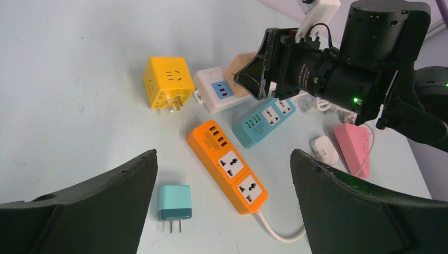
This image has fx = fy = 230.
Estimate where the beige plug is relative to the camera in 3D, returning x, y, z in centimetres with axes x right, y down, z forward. (3.0, -11.7, 38.7)
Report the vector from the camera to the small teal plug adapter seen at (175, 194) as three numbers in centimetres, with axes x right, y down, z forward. (-6.7, 9.0, 30.3)
